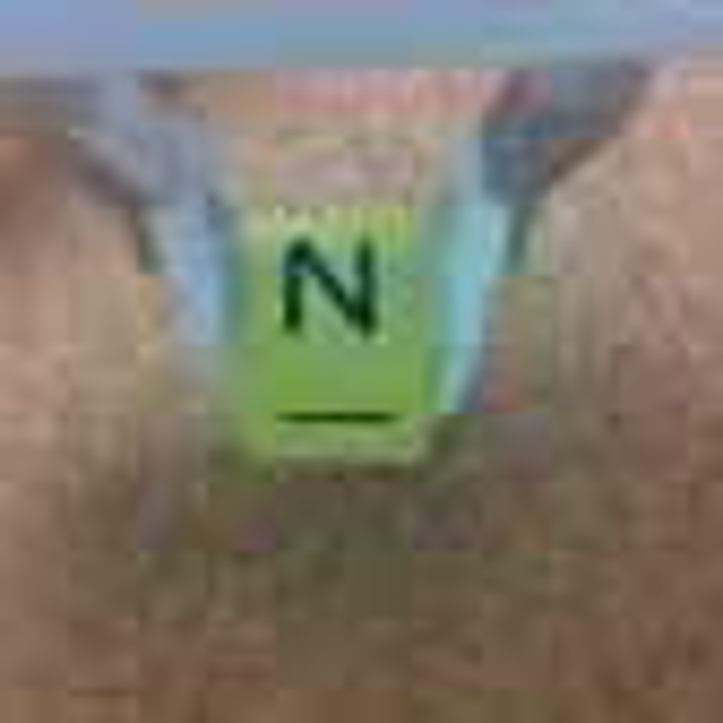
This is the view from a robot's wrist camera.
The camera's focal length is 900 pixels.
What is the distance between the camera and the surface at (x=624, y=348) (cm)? 22.0 centimetres
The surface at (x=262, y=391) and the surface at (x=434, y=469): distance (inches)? 2.2 inches
